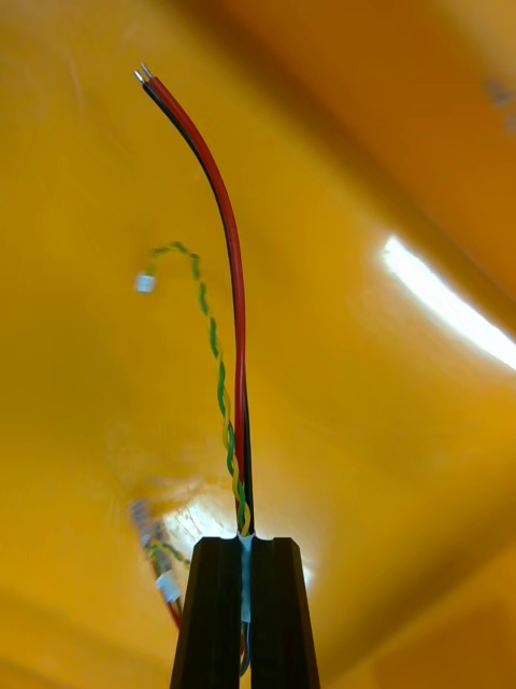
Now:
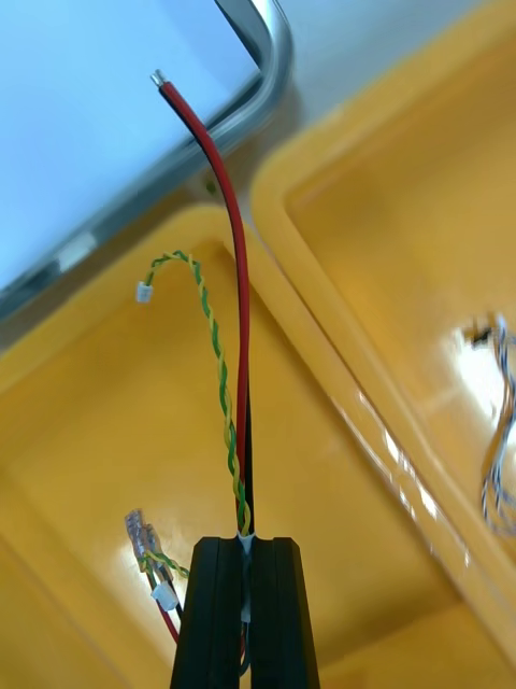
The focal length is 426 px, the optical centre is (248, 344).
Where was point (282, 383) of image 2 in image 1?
[194, 88]
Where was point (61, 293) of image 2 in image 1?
out of view
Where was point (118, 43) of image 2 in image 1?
out of view
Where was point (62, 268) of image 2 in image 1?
out of view
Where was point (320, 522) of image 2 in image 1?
[360, 367]
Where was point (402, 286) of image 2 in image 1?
out of view
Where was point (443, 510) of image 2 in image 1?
out of view
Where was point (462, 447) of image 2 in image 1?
out of view
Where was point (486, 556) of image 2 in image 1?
out of view
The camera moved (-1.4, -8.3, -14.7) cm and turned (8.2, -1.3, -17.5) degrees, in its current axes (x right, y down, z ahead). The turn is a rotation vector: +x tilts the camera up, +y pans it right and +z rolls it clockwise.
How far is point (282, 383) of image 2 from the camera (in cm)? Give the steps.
Same point in image 1: (194, 88)
Lens distortion: small
Corrected for the turn = (194, 88) rotated by (-8.2, 1.3, 17.5) degrees = (272, 162)
Shift in y = 162 - 383 = -221 px
Pixels from centre = 162 - 344 = -182 px
Depth = (focal length * move down - pixels from centre * move ahead) / shift = (426 * (-8.3) - (-182) * (-14.7)) / (-221) = (-3535.8 - 2675.4) / (-221) = -6211.2 / (-221) = 28.1 cm
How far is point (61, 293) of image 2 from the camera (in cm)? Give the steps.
Same point in image 1: out of view, so can't triangulate
Depth by eye ≈ 27.4 cm
